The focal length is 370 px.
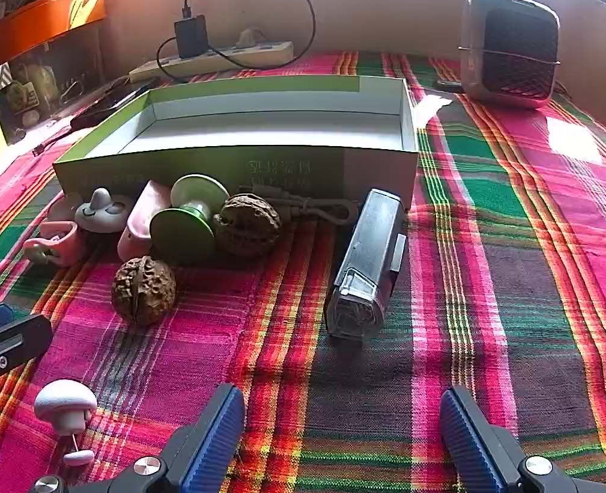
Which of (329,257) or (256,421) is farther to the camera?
(329,257)

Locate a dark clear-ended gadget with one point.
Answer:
(366,269)

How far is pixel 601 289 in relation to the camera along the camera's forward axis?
14.6 centimetres

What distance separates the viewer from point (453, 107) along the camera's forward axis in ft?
1.102

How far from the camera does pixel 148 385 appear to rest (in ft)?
0.419

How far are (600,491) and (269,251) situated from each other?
0.539ft

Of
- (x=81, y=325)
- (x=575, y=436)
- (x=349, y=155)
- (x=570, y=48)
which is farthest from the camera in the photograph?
(x=570, y=48)

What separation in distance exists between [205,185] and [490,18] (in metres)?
0.333

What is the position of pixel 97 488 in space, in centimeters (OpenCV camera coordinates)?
(-5.1, 5.4, 6.4)

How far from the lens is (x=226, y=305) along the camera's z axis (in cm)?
15.7

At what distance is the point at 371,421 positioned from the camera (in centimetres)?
11.2

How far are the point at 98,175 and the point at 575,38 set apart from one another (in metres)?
0.716

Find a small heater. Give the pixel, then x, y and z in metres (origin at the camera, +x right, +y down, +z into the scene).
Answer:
(510,49), at (0.208, -0.217, 0.304)

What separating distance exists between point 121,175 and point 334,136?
0.155 m

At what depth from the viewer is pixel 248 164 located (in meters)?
0.197

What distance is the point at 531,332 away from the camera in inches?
5.16

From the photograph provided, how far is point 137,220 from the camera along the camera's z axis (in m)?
0.171

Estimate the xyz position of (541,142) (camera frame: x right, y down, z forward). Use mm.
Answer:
(214, -104, 280)

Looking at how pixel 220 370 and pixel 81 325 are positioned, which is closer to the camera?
pixel 220 370
